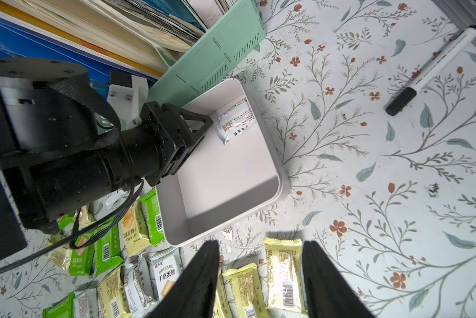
required lateral move for the whitish packet: left
fingertip offset to the marker: right 22 centimetres, up 5 centimetres, forward 21 centimetres
fingers to the whitish packet forward along the gripper's axis: 25 centimetres
